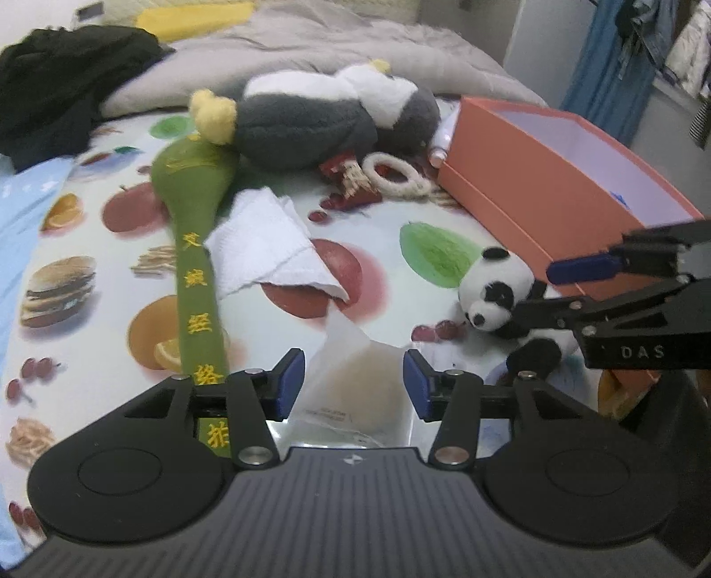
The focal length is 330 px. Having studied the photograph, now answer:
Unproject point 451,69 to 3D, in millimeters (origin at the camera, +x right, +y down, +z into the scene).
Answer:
(222, -488, 637)

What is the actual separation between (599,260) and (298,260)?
22.6cm

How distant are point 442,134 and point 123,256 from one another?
40.4 cm

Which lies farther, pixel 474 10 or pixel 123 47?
pixel 474 10

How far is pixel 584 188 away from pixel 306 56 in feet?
1.762

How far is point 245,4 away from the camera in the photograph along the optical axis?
1.208m

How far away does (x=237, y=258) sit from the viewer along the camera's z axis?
0.264 meters

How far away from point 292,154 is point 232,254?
0.404 ft

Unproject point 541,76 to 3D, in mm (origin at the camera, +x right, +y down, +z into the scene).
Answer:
(1260, -1383, 1681)

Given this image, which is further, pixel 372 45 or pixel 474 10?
pixel 474 10

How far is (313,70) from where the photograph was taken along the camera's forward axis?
51.4cm

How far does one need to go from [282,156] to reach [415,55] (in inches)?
20.44

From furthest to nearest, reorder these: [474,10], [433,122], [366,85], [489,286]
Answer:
1. [474,10]
2. [433,122]
3. [366,85]
4. [489,286]

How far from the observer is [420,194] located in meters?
0.368

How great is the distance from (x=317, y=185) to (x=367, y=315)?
0.602ft

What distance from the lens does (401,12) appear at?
1.503m

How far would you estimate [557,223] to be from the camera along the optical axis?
26.7 cm

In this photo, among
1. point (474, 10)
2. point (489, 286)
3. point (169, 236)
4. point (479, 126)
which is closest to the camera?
point (489, 286)

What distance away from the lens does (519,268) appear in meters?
0.216

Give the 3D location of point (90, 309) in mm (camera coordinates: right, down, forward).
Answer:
(-222, 24, 214)

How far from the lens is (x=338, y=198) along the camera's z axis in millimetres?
352

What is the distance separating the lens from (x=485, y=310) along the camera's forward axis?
21.2 cm

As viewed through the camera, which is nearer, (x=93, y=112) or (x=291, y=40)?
(x=93, y=112)
